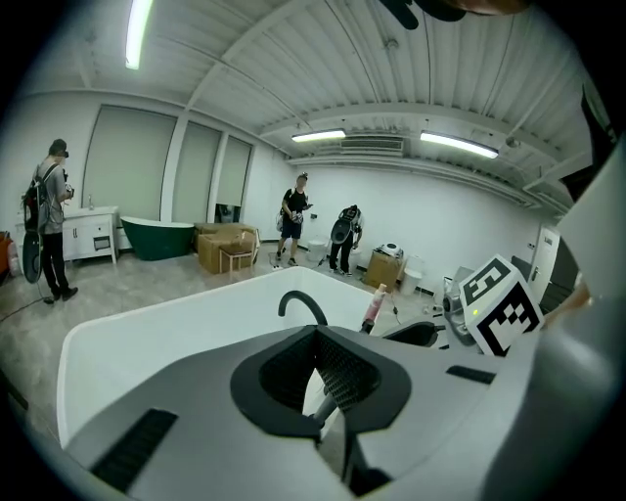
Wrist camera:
Seen from the camera, the spot at pixel 345,256 lies at a depth of 2.87 metres.
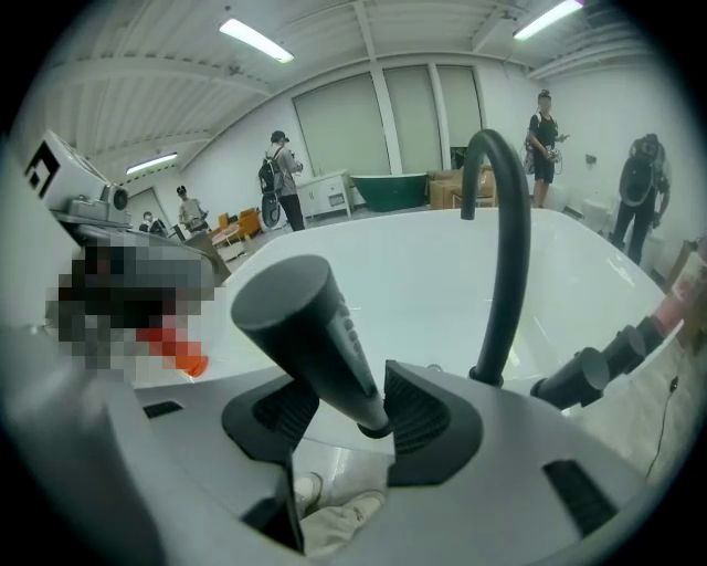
Seen from the camera, the spot at pixel 387,190 lies at a depth of 2.47 metres.
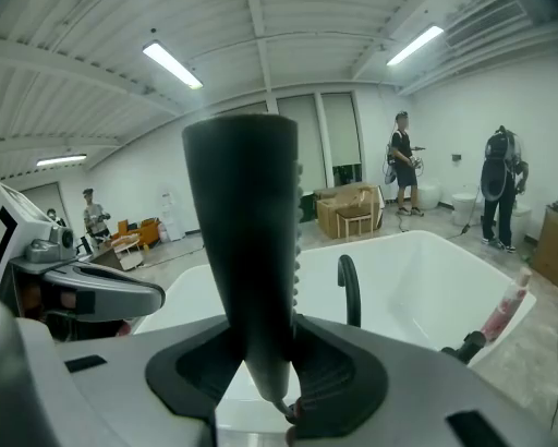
Seen from the camera, the spot at pixel 414,263 lies at a depth of 0.81 metres.
